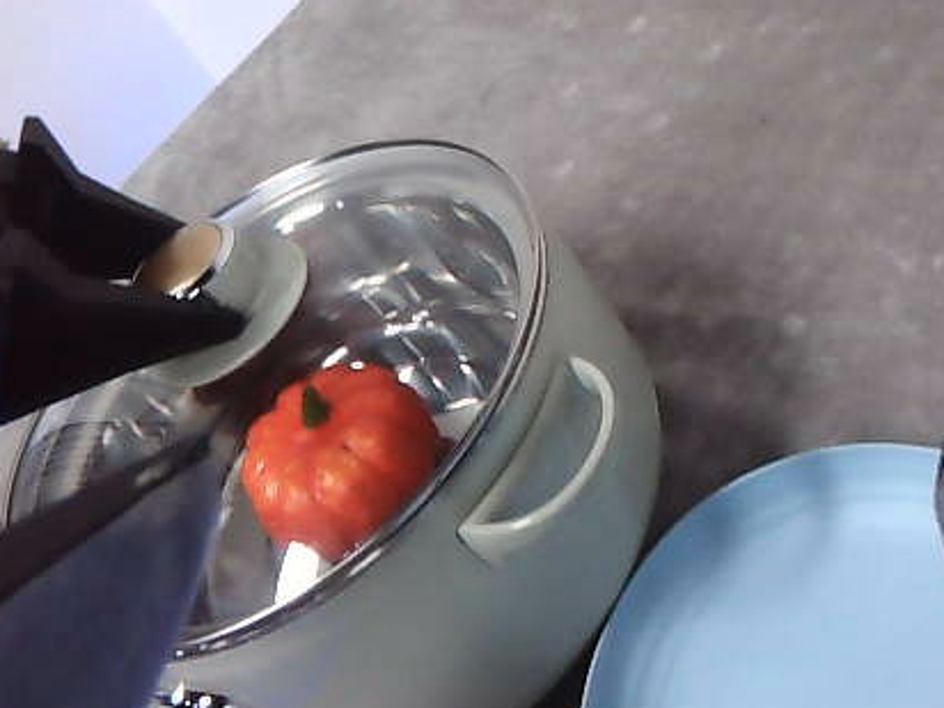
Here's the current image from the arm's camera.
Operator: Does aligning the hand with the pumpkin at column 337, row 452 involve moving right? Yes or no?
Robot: No
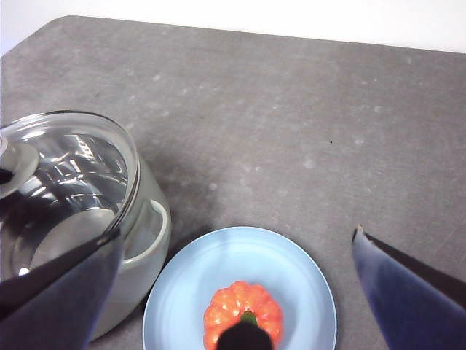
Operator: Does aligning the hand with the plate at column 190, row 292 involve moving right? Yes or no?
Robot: No
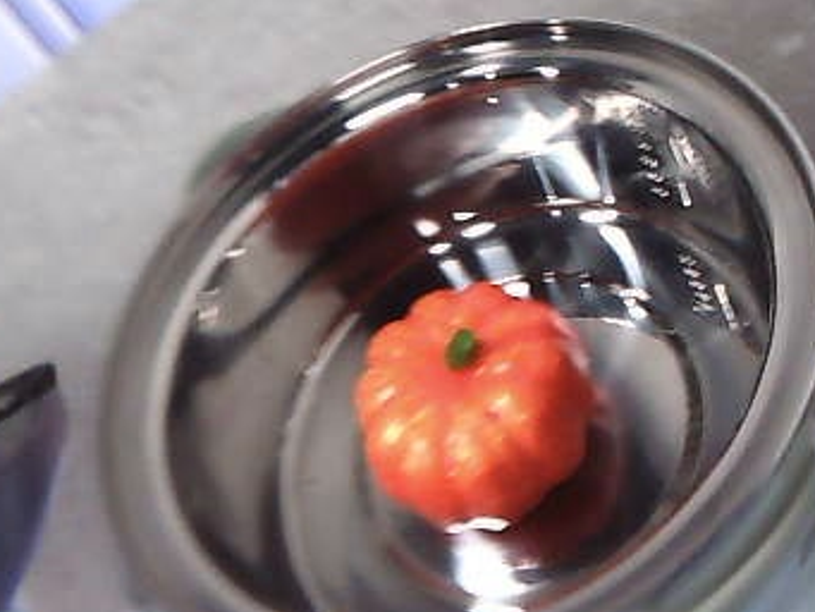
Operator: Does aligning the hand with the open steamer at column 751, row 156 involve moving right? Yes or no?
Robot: Yes
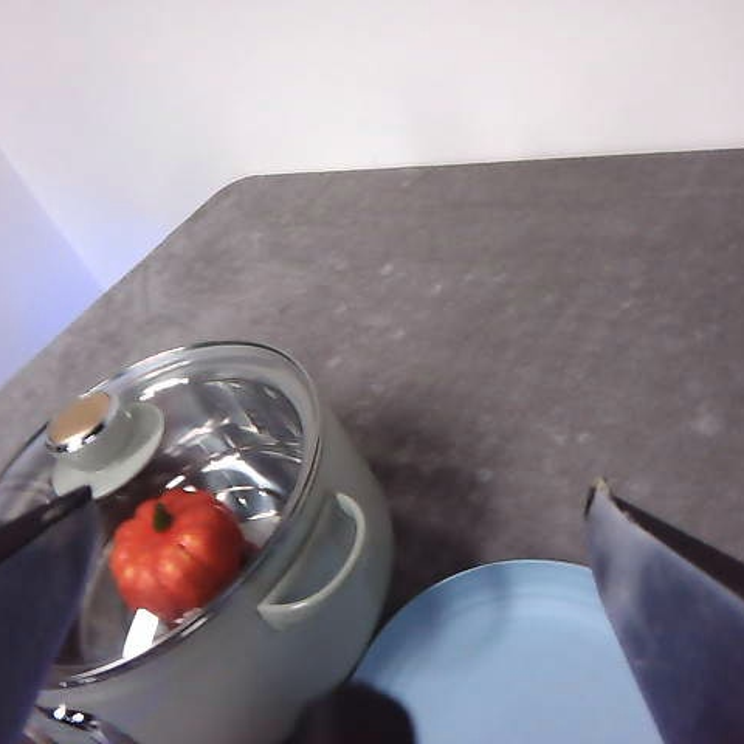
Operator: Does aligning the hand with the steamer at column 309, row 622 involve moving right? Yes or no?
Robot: No
